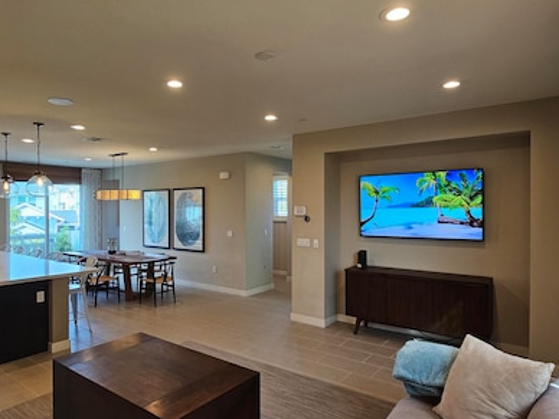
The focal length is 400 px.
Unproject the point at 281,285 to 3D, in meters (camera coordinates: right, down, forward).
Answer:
(0.02, 1.56, 8.15)

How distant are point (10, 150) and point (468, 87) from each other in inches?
281

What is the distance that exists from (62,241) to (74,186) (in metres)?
1.33

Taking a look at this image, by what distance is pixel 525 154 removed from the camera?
173 inches

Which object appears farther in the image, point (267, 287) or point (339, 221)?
point (267, 287)

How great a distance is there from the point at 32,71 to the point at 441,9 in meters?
2.76

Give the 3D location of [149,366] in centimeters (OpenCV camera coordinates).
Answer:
(-92, 110, 272)

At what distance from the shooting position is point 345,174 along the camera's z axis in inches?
219

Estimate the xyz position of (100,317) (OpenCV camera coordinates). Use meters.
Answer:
(-2.63, 1.58, 5.62)

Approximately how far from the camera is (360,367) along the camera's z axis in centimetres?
400

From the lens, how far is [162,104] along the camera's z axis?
378 centimetres

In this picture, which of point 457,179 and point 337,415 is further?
point 457,179

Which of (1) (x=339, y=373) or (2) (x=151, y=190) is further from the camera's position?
(2) (x=151, y=190)

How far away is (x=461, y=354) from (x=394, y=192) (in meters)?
3.01

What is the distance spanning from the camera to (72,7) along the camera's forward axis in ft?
6.37

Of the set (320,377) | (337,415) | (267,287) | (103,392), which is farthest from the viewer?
(267,287)

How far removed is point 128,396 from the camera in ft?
7.49

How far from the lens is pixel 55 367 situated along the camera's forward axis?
2747 mm

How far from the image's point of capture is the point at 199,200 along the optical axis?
25.6 feet

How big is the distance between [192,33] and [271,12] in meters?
0.51

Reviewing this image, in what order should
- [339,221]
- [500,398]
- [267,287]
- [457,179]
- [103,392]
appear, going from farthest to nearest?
[267,287] > [339,221] > [457,179] > [103,392] > [500,398]

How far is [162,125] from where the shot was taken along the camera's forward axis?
4.79 meters

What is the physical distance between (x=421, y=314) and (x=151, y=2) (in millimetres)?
4074
